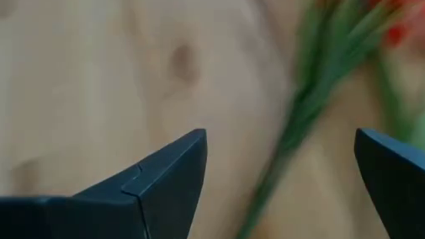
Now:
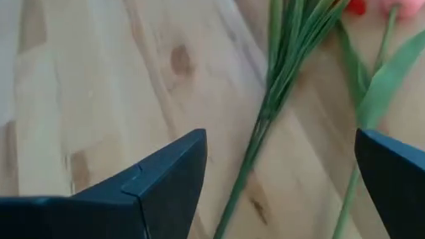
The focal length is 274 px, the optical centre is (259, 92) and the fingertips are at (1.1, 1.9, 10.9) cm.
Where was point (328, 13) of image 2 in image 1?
[372, 32]
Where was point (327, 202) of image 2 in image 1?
out of view
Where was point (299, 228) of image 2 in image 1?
out of view
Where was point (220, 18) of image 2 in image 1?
[237, 23]
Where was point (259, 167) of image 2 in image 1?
[273, 208]
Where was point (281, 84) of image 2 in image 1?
[309, 108]
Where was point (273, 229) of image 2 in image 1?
out of view
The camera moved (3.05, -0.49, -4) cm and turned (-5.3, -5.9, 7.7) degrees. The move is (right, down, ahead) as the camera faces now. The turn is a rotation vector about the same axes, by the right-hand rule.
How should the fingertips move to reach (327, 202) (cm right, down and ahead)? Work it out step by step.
Same point in image 1: out of view, so can't triangulate
Estimated depth ≈ 17.7 cm
Right of the camera = (x − centre x) × depth ÷ focal length = (327 − 259) × 17.7 ÷ 274 = 4.4 cm
Down from the camera = (y − centre y) × depth ÷ focal length = (202 − 92) × 17.7 ÷ 274 = 7.1 cm
From the fingertips = (right, down, depth) − fingertips = (4.4, 7.1, 17.7) − (1.1, 1.9, 10.9) = (3.3, 5.2, 6.8) cm
Is that point where the fingertips would close? no
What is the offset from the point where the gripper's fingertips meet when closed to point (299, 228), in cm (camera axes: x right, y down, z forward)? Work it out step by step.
Same point in image 1: out of view, so can't triangulate
Estimated depth ≈ 17.4 cm
Right of the camera = (x − centre x) × depth ÷ focal length = (299 − 259) × 17.4 ÷ 274 = 2.5 cm
Down from the camera = (y − centre y) × depth ÷ focal length = (228 − 92) × 17.4 ÷ 274 = 8.6 cm
From the fingertips = (right, down, depth) − fingertips = (2.5, 8.6, 17.4) − (1.1, 1.9, 10.9) = (1.4, 6.7, 6.5) cm
Is that point where the fingertips would close? no
